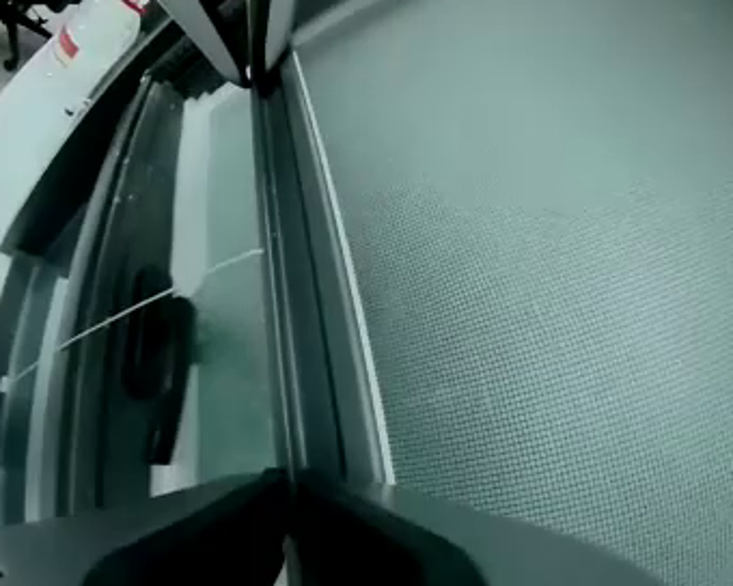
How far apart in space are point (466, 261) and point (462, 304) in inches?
0.92

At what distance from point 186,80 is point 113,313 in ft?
1.23

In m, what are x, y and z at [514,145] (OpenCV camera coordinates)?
(0.091, -0.088, 0.188)

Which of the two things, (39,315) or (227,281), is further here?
(39,315)

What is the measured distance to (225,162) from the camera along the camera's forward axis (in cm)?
31.8

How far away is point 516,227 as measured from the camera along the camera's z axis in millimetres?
171

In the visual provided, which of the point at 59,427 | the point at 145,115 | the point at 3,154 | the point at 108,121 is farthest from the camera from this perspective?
the point at 3,154

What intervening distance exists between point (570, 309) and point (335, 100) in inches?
9.88

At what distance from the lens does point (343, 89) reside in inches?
10.93

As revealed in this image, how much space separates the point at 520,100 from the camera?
0.20 m

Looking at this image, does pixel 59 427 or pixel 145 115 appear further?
pixel 145 115

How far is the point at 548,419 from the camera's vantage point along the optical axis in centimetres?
14.4

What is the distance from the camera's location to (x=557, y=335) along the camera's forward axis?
154mm

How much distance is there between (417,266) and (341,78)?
224 mm

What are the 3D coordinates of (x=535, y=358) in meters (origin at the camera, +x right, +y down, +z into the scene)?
(0.082, 0.030, 0.153)

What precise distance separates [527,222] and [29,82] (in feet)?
4.65

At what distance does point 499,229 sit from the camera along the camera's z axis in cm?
17.4

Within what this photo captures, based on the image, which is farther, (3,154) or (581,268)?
(3,154)

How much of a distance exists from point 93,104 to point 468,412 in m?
0.65

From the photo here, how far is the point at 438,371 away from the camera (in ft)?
0.53

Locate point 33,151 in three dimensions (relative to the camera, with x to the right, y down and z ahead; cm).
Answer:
(-96.9, -46.0, 62.6)

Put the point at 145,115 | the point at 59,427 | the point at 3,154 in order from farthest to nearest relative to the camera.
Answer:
1. the point at 3,154
2. the point at 145,115
3. the point at 59,427

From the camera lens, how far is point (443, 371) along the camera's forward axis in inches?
6.31
